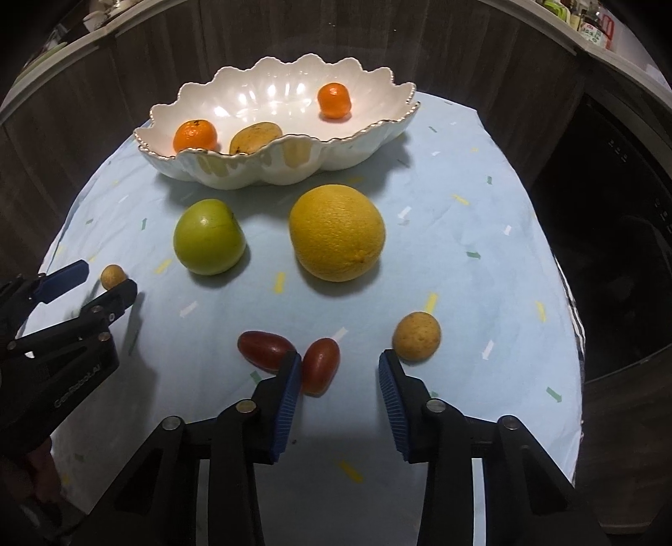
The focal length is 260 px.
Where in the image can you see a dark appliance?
[622,235]

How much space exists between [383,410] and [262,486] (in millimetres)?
78

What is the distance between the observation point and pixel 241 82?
25.1 cm

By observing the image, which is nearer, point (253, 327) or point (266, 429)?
point (266, 429)

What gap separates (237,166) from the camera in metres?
0.15

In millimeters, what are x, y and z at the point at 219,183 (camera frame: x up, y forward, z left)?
(78, 164, 88)

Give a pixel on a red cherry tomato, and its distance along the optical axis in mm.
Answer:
(320, 372), 125 mm

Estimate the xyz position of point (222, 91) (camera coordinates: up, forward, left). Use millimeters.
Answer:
(263, 243, 156)

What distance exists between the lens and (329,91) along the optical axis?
22.6 centimetres

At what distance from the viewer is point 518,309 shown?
0.513 ft

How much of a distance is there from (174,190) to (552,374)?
35.6 centimetres

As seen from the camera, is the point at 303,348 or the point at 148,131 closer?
the point at 303,348

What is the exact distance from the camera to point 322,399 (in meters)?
0.13

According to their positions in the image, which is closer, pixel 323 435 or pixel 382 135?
pixel 323 435

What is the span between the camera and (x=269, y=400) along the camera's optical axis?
0.269 ft

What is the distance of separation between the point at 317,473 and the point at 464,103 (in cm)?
76.5

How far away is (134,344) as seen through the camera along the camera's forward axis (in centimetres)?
13.1

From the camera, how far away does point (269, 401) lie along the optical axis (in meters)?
0.08
